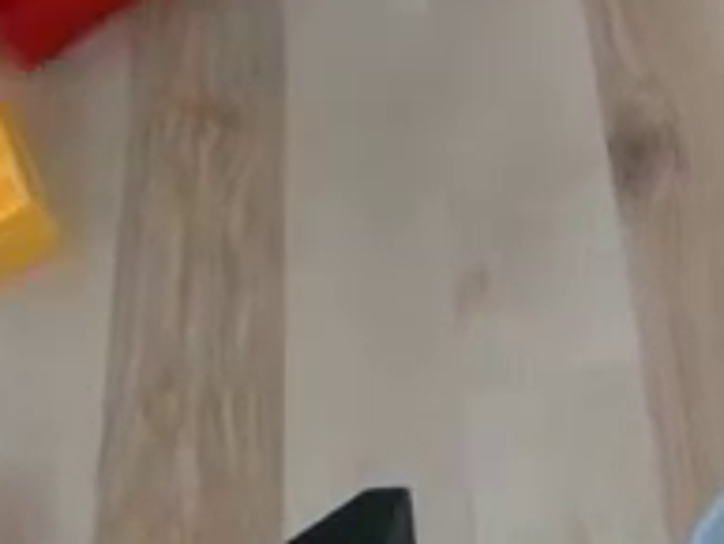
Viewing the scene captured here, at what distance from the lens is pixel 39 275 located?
342 millimetres

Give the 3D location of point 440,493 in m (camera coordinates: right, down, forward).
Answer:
(0.019, 0.051, 0.277)

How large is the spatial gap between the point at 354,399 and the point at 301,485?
0.080 feet

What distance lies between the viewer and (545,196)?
31.3cm

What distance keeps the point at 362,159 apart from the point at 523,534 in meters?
0.118

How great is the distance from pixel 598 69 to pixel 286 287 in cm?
10.3

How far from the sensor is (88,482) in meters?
0.304

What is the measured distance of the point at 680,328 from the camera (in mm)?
283

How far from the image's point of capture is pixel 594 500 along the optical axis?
0.873 feet

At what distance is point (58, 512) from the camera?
11.89 inches

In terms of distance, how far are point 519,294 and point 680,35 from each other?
0.300 ft

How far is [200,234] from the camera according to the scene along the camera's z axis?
33.6 cm

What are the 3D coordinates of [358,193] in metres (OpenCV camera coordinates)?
(0.000, -0.021, 0.329)

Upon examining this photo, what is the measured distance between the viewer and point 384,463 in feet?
0.937

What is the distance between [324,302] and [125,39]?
119 mm

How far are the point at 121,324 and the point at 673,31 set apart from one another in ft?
0.550

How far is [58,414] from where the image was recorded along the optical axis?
0.317 metres

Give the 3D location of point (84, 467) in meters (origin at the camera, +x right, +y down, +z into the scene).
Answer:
(-0.065, 0.048, 0.307)
